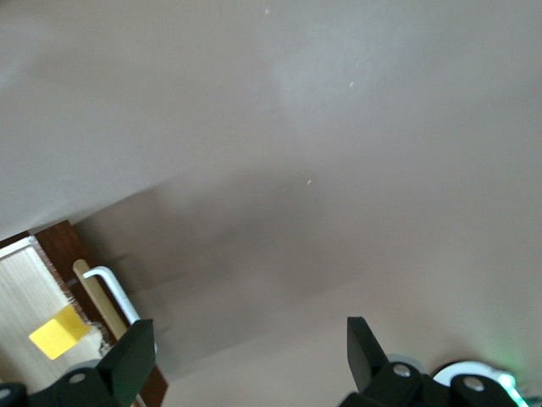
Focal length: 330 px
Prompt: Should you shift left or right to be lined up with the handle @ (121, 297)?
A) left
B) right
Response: A

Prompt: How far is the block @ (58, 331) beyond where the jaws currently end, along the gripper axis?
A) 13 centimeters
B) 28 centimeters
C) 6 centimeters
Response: B

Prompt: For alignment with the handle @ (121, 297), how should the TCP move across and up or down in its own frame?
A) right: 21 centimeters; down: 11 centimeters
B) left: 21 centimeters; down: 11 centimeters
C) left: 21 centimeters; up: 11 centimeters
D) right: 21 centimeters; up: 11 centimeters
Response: B

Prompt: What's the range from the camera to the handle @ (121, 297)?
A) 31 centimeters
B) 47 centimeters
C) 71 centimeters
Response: B

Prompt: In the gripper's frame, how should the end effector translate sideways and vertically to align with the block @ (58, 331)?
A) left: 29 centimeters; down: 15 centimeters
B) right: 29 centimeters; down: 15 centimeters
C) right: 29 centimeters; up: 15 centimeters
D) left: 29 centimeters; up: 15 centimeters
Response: A

